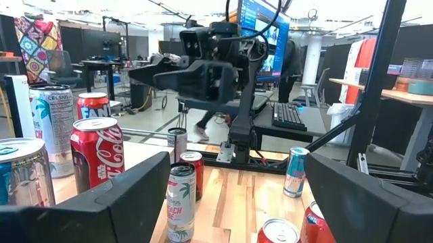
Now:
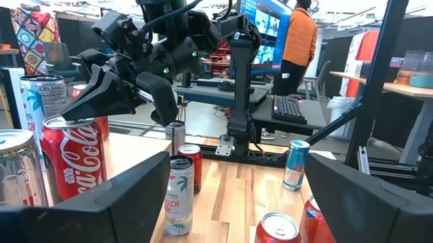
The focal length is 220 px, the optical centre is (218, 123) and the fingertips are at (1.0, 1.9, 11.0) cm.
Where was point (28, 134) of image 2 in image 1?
[39, 142]
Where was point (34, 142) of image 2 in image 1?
[45, 150]
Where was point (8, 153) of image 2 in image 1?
[24, 161]
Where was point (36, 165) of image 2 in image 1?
[46, 172]
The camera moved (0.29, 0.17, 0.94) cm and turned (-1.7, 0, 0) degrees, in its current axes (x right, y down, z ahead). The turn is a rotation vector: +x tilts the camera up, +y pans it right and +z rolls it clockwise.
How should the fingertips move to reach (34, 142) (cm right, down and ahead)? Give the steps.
In image 1: (45, 150)
Lens distortion: small
Corrected for the turn = (45, 150) rotated by (1.7, 0, 0) degrees = (46, 143)
Shift in x = 46 - 34 = 12 px
Pixels from centre = 46 - 218 = -172 px
Depth = (focal length * move right - pixels from centre * move ahead) / shift = (220 * 0.29 - (-172) * 0.94) / 12 = (63.8 - (-161.68)) / 12 = 225.48 / 12 = 18.8 cm
Right of the camera ~ -16.0 cm
Down from the camera ~ 1.7 cm
Offset = (right, down, depth) - fingertips = (-16.0, 1.7, 18.8) - (1.0, 1.9, 11.0) = (-17.0, -0.2, 7.8) cm
Would closing now pinch that exact spot? no
